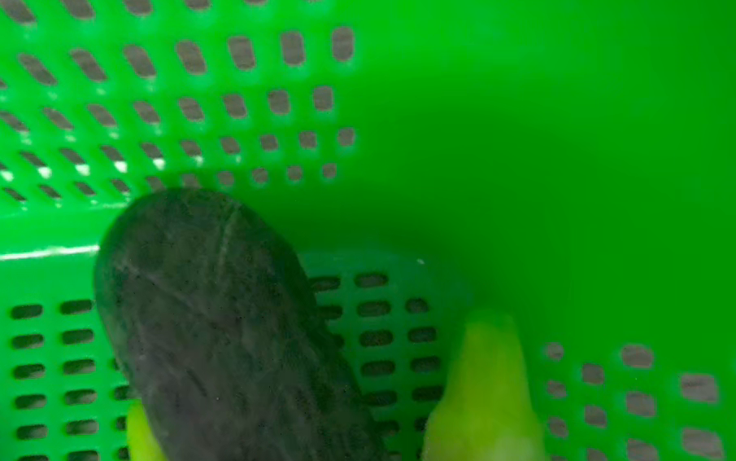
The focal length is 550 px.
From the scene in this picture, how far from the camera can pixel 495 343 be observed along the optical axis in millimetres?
110

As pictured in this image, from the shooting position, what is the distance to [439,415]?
107 mm

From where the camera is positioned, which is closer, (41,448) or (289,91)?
(289,91)

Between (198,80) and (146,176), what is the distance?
0.031m

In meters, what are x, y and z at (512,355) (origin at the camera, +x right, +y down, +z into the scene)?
(0.029, 0.024, 0.110)

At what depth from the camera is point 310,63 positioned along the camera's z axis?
87mm

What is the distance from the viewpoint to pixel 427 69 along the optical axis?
0.083 meters

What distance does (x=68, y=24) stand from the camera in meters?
0.079

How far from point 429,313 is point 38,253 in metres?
0.095

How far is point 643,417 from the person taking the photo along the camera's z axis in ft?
0.303

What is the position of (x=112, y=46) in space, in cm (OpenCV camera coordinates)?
(-3.7, -2.4, 8.3)

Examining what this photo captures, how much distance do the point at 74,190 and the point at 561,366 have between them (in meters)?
0.107

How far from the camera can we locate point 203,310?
74 mm

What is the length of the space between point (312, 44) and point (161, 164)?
0.044 metres

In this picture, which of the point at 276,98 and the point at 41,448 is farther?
the point at 41,448

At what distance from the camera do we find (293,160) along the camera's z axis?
0.110m

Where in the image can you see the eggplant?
(267, 454)
